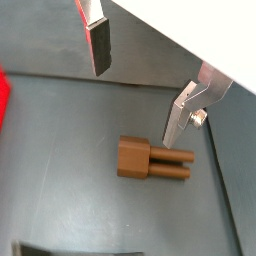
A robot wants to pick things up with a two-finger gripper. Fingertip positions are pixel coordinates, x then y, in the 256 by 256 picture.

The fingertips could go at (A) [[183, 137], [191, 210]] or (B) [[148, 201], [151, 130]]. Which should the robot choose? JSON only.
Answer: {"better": "B", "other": "off_balance"}

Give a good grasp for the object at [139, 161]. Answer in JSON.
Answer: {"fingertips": [[145, 191], [148, 136]]}

